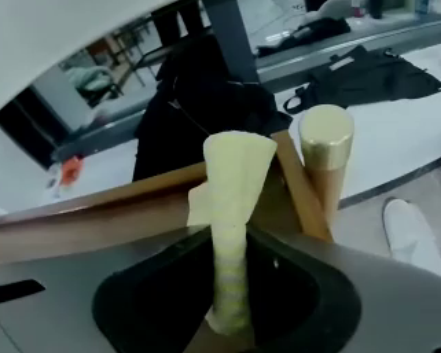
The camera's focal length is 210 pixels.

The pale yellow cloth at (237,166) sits four inches from the camera.
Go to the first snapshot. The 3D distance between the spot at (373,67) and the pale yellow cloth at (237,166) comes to twenty-two inches.
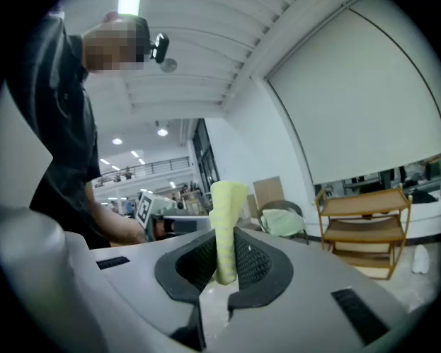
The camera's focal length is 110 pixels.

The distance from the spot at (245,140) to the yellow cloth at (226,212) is seventy-two inches.
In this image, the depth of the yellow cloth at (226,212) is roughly four inches.
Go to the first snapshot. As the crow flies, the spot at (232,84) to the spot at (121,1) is thirteen inches.
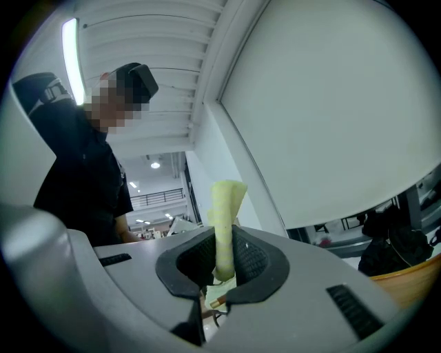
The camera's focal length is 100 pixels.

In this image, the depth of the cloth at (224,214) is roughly four inches.
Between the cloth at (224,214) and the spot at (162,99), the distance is seventy-eight inches.
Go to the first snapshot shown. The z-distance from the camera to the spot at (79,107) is forty inches.
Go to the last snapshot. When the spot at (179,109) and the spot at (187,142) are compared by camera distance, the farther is the spot at (187,142).
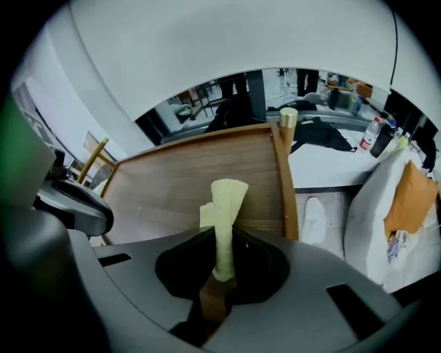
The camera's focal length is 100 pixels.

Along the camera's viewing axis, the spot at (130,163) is thirteen inches out.
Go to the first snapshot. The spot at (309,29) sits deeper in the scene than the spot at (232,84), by five inches.
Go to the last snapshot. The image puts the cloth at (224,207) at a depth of four inches.
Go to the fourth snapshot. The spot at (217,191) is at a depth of five inches.
